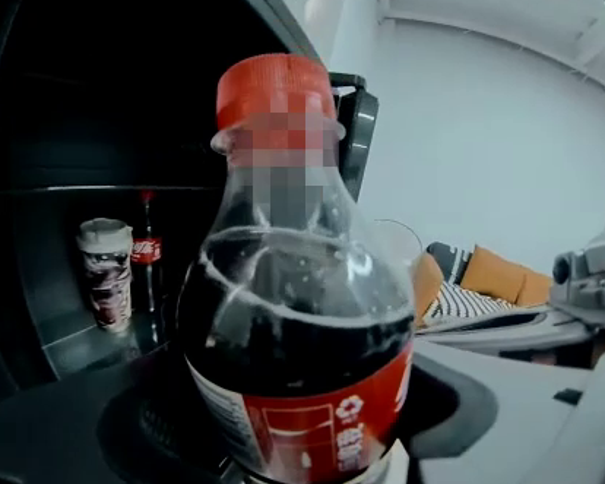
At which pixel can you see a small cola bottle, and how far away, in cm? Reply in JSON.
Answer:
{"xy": [148, 261], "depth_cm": 34.2}

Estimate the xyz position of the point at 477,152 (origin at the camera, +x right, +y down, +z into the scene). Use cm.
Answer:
(151.1, -75.9, 153.6)

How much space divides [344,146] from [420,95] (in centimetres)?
200.8

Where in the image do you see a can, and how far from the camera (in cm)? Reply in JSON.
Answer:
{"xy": [107, 272], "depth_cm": 26.3}

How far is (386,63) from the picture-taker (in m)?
1.621

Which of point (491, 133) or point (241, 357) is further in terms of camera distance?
point (491, 133)

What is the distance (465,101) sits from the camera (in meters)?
1.472

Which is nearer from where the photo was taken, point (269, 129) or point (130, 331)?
point (269, 129)

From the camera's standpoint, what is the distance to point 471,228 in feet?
5.510

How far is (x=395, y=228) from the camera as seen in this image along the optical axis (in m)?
1.876

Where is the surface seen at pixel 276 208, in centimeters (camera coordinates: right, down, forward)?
(-1.0, -1.4, 8.9)

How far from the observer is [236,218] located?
0.094m

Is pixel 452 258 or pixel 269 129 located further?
pixel 452 258

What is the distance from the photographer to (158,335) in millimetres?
374

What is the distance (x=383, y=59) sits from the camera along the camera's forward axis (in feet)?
5.307

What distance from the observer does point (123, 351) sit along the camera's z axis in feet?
0.991

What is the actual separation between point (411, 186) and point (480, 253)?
832mm

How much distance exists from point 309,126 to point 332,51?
1316mm

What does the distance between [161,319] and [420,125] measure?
2.170 meters
